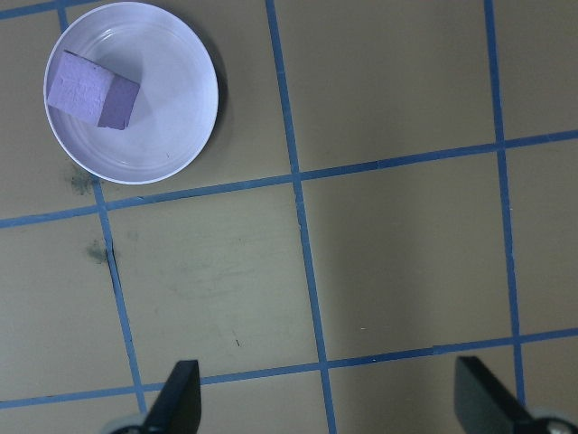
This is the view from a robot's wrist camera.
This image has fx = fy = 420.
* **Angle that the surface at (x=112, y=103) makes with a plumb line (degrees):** 4
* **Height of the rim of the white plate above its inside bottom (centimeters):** 2.3
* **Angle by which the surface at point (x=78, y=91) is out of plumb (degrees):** 89
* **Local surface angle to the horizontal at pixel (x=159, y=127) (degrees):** 1
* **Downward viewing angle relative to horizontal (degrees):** 82
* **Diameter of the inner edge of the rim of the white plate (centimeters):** 18.8
